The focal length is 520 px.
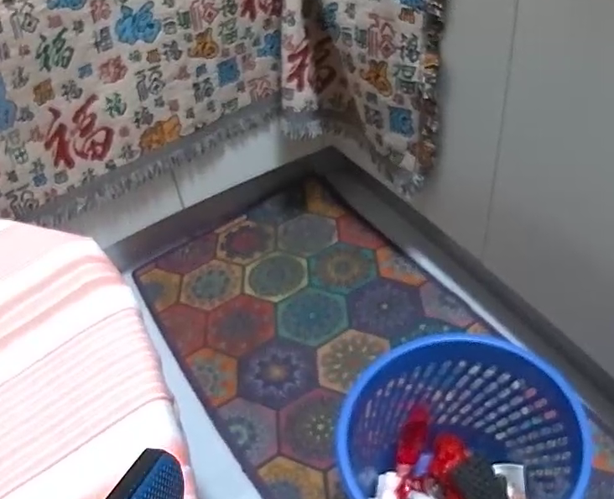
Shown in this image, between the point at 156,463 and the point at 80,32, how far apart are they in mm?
790

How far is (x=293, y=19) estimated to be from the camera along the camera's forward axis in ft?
2.687

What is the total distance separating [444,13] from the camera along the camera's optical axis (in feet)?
2.134

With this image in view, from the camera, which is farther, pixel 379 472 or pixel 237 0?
pixel 237 0

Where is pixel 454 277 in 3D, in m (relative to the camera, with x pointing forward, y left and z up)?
(0.915, -0.267, -0.049)

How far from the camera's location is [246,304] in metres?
0.961

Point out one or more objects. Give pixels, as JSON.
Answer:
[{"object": "blue mesh basket", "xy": [556, 423]}]

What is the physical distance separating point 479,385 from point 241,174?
26.53 inches

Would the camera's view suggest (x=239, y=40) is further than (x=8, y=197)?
Yes

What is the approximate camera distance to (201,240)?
43.89 inches

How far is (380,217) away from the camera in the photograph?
106.6 centimetres

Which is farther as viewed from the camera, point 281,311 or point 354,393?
point 281,311

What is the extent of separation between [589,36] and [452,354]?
0.388 metres

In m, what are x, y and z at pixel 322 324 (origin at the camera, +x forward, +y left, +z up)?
(0.900, -0.026, -0.131)

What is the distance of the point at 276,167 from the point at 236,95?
0.220m

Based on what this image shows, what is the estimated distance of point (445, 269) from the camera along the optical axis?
3.056 ft

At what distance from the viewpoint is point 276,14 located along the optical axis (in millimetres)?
866

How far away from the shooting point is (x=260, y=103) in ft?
3.195
